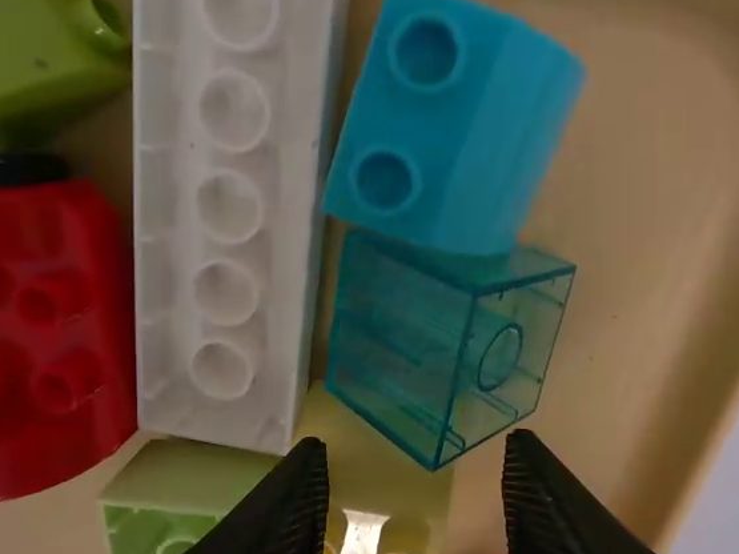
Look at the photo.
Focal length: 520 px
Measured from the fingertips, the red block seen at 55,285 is 7.1 cm away.
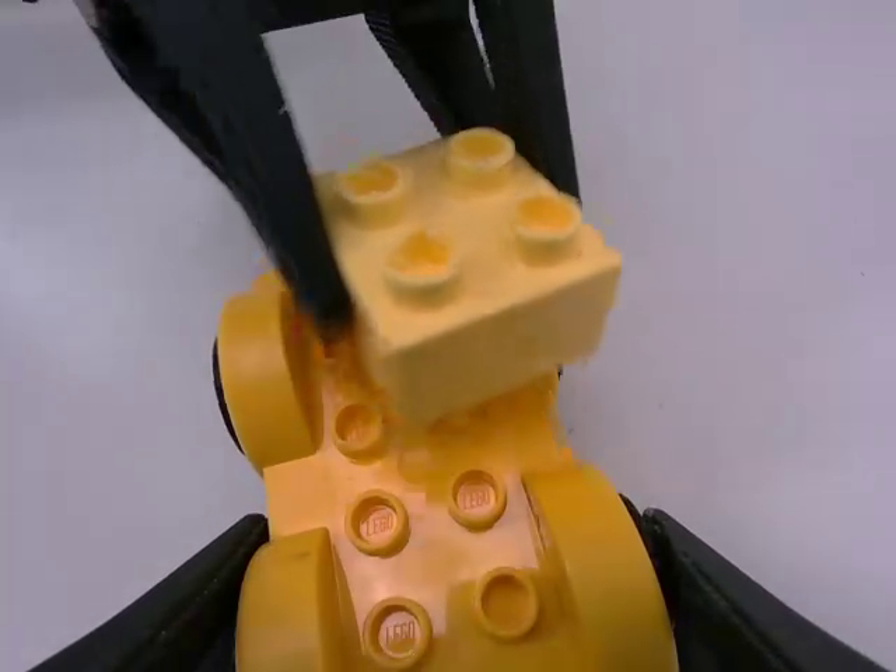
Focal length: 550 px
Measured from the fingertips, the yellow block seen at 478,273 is 5.1 cm away.
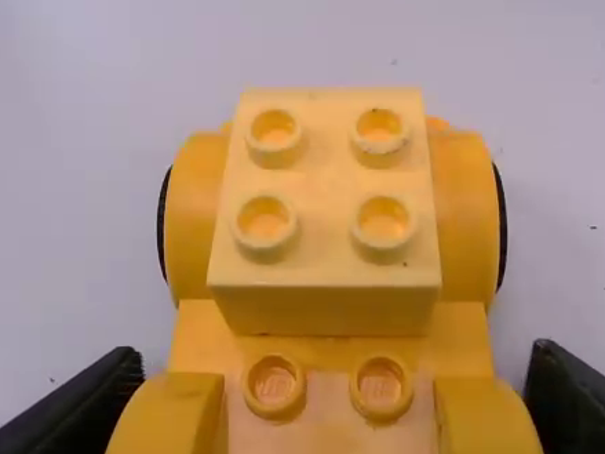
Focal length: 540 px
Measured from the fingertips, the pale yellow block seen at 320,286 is 3.0 cm away.
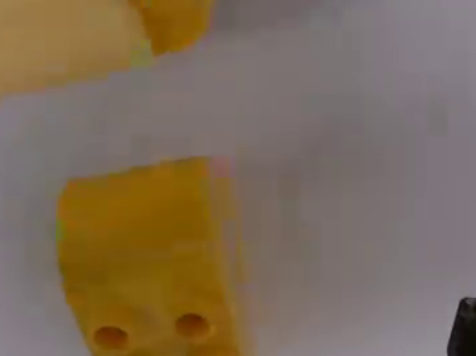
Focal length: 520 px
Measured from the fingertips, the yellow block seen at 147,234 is 2.0 cm away.
